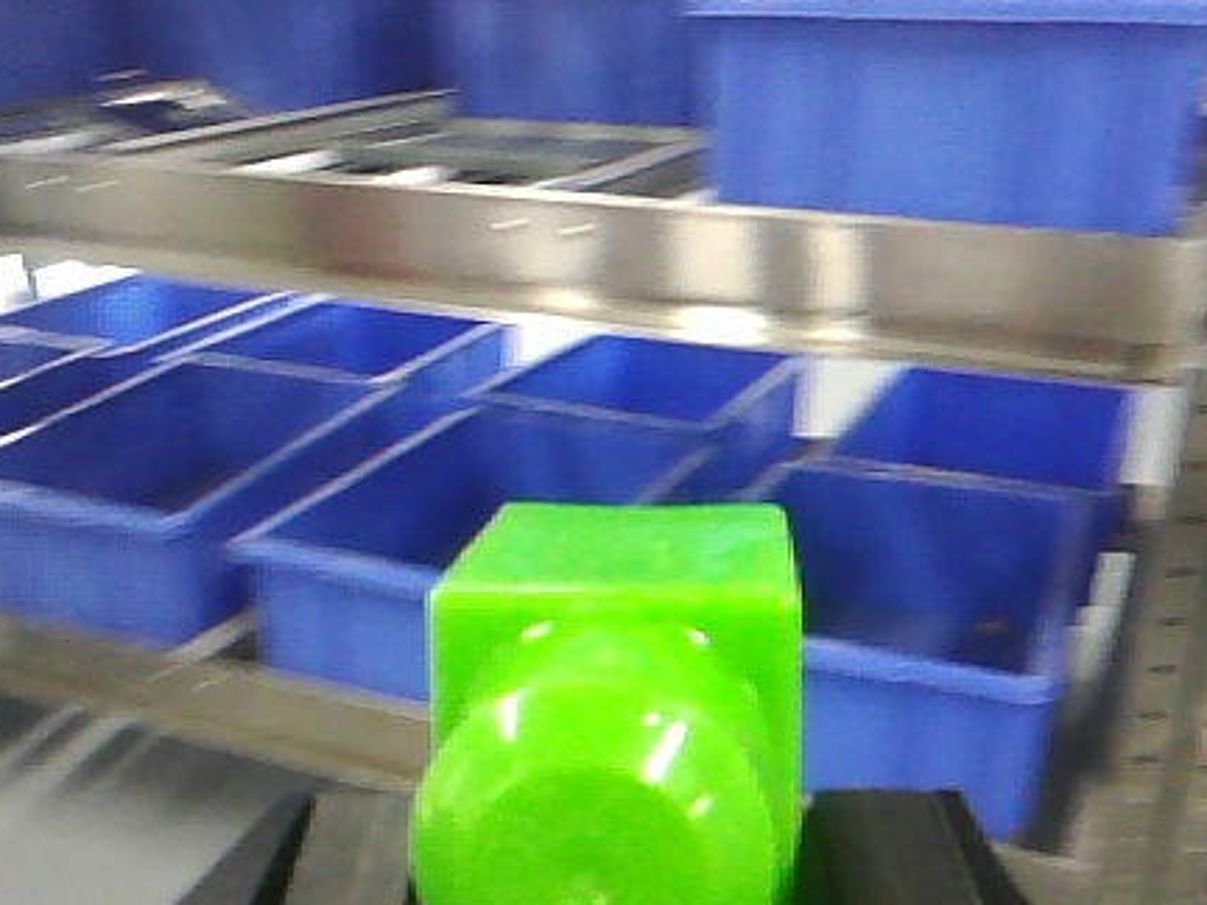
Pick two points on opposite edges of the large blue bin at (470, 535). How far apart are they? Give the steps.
True size ≈ 54.0 cm
Opposite edges: (264, 657), (649, 431)
Size in the image = sqrt((649 - 264)^2 + (657 - 431)^2) = 446 px
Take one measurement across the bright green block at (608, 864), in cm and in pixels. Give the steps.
True size ≈ 2.8 cm
Opposite edges: (414, 864), (792, 864)
Size in the image = 792 - 414 = 378 px
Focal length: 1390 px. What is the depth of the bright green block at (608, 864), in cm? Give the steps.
Distance = focal length * true size / size in the image = 1390 * 2.8 / 378 = 10.3 cm
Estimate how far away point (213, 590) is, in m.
1.578
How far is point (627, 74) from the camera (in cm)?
155.6
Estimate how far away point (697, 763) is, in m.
0.099
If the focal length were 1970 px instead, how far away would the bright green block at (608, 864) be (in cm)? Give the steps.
Distance = focal length * true size / size in the image = 1970 * 2.8 / 378 = 14.6 cm
